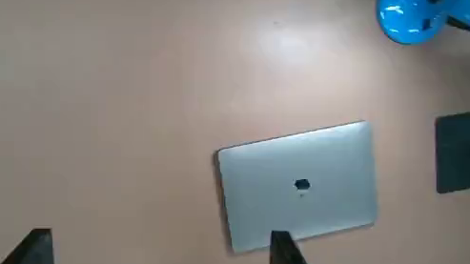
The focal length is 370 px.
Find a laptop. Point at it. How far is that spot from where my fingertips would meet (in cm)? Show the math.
Where the fingertips would meet: pixel (164, 235), depth ≈ 15.6 cm
Laptop: pixel (306, 184), depth ≈ 70.6 cm
Ahead = object depth − fingertip depth = 70.6 − 15.6 = 55.0 cm
Right of the fingertips ≈ 24.3 cm
Down from the fingertips ≈ 8.1 cm
Straight-line distance = √(ahead² + right² + down²) = √(55.0² + 24.3² + 8.1²) = 60.7 cm
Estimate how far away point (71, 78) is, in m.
0.64
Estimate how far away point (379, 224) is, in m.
0.75
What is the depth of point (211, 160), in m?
0.69
